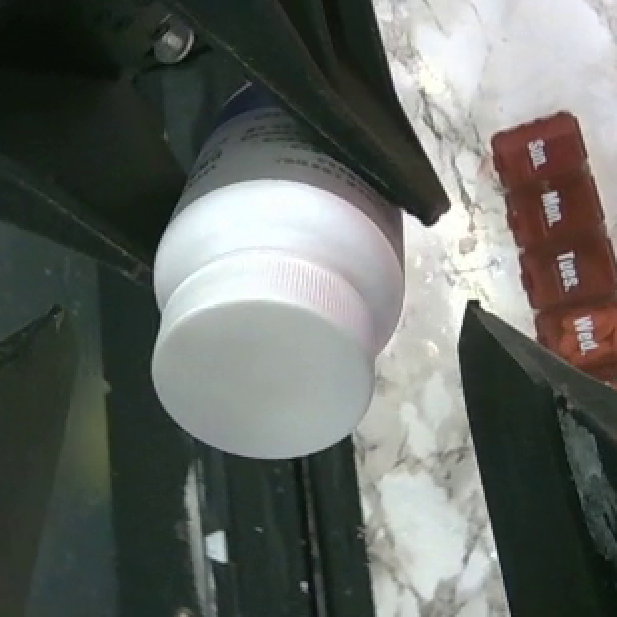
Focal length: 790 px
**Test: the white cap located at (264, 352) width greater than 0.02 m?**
yes

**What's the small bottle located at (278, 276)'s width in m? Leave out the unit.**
0.047

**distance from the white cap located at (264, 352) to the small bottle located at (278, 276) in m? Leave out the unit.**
0.013

